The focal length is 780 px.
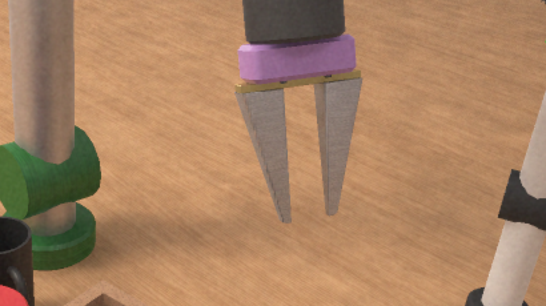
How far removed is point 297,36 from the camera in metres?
0.526

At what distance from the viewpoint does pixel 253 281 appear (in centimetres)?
91.5

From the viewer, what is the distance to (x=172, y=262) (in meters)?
0.927

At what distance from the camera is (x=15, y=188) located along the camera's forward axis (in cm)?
84.0

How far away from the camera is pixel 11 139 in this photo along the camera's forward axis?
3.789 feet

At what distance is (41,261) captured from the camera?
2.856 ft

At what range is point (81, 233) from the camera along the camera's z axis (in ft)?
2.944

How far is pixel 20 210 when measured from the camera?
2.776 ft

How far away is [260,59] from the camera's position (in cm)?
53.5
